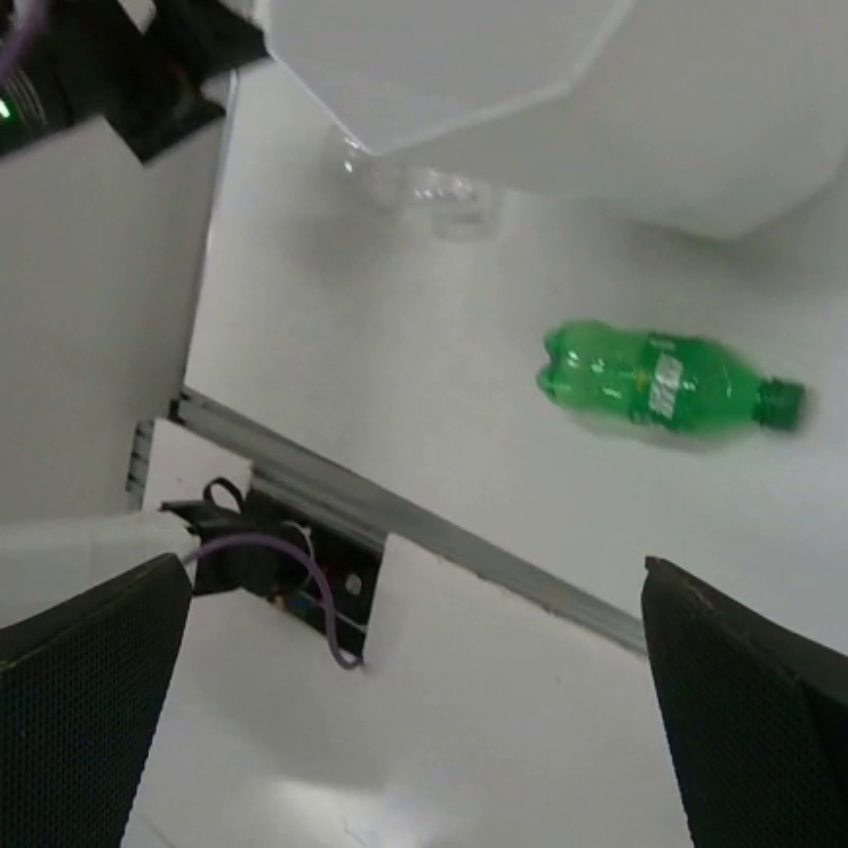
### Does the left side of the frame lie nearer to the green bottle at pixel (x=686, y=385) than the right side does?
no

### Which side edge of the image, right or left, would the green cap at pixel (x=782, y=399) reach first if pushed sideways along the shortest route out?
right

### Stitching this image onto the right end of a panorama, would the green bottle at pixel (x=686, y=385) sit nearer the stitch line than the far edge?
no

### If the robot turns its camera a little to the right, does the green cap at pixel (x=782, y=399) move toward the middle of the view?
yes

